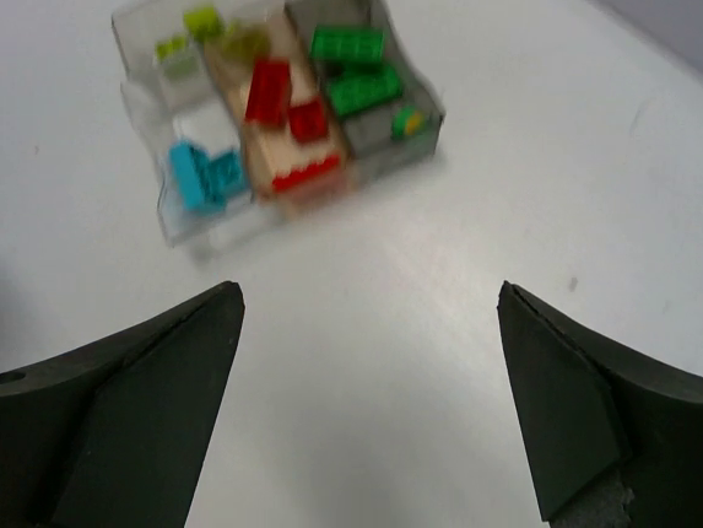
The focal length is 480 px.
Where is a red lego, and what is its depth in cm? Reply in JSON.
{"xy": [271, 82], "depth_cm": 44.2}
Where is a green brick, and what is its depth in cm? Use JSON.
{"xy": [334, 43], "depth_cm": 42.3}
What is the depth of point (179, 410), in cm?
10.6
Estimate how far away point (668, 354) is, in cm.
37.2
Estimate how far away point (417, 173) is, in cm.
43.1
